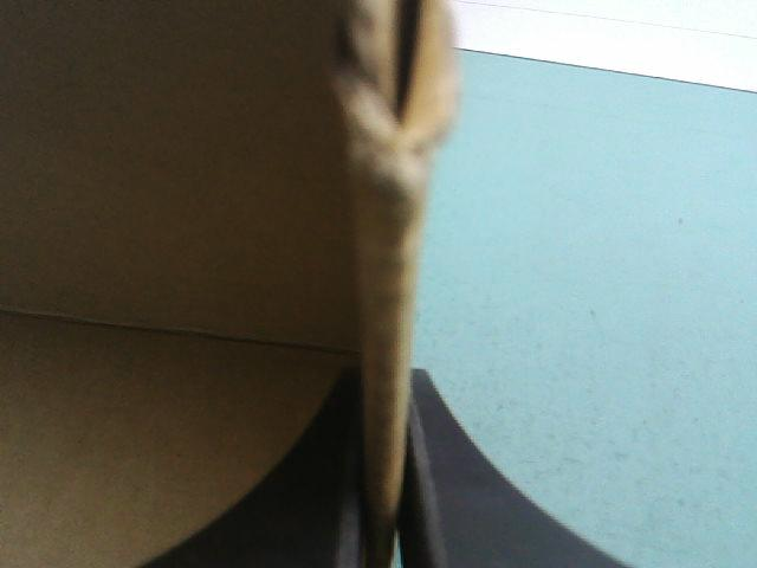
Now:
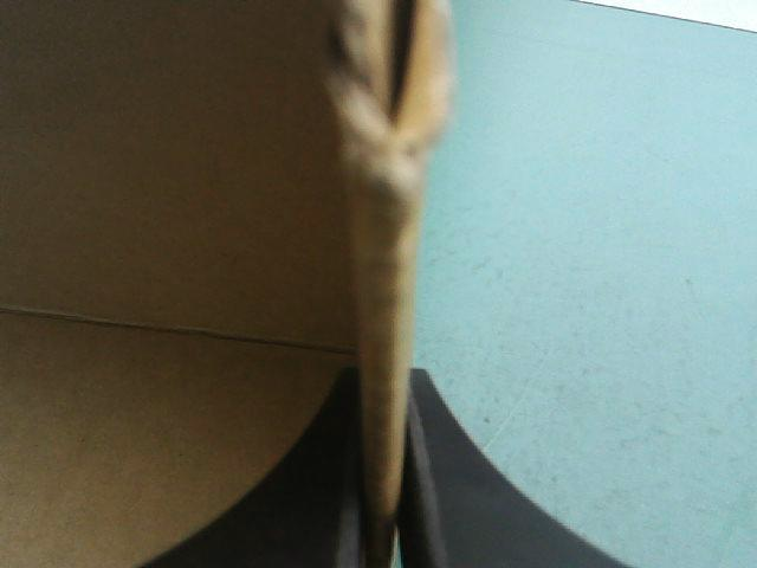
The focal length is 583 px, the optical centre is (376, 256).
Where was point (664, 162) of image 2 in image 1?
[567, 201]
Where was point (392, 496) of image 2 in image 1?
on the gripper
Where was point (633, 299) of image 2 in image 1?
[543, 333]
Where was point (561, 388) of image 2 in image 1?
[479, 424]
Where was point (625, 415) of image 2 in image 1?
[539, 447]
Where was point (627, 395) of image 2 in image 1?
[540, 427]
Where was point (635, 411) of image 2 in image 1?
[548, 441]
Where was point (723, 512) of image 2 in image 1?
[632, 534]
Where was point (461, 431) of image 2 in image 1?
on the gripper
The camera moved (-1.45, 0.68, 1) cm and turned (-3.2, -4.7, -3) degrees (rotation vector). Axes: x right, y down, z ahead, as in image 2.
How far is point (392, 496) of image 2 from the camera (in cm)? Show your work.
Same point in image 1: it moves with the camera, so can't triangulate
Depth by eye ≈ 8.8 cm
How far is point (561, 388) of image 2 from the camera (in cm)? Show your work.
Same point in image 1: (479, 424)
Lens distortion: small
Corrected for the turn = (479, 424) rotated by (3.2, 4.7, 3) degrees = (519, 398)
Shift in x = 519 − 561 = -42 px
Pixels from centre = 519 − 376 = 143 px
Depth = (focal length × move right − pixels from centre × move ahead) / shift = (583 × (-1.45) − 143 × 1) / (-42) = (-845.35 − 143) / (-42) = -988.35 / (-42) = 23.5 cm
